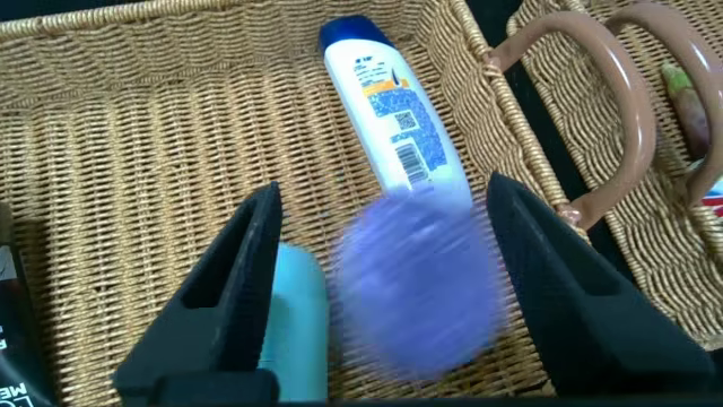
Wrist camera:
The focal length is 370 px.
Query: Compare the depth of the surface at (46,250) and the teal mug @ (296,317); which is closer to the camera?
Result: the teal mug @ (296,317)
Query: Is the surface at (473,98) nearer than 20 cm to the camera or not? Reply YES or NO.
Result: NO
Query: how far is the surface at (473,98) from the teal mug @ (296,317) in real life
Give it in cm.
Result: 18.6 cm
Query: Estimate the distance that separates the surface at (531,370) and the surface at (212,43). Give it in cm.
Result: 30.9 cm
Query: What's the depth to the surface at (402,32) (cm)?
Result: 29.4 cm
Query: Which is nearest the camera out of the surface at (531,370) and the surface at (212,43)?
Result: the surface at (531,370)
